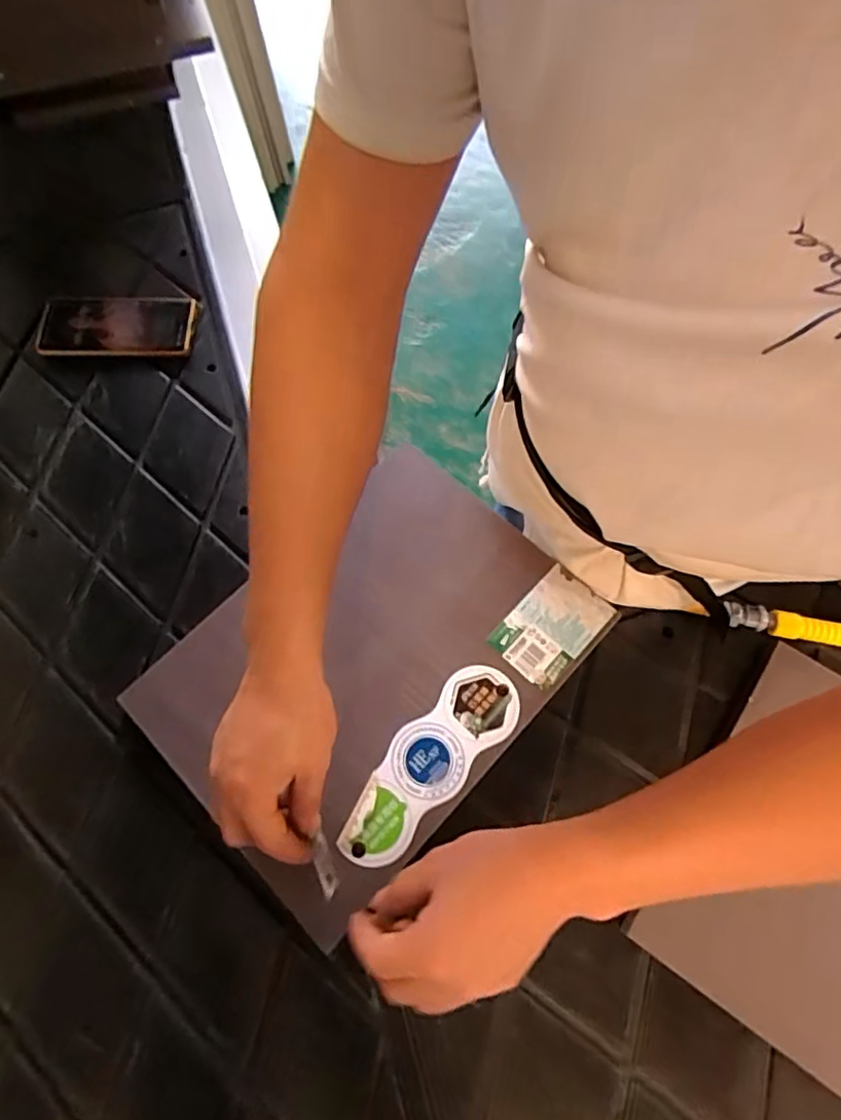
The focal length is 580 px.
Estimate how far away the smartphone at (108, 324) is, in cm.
63.8
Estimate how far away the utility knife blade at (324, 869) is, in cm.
41.9
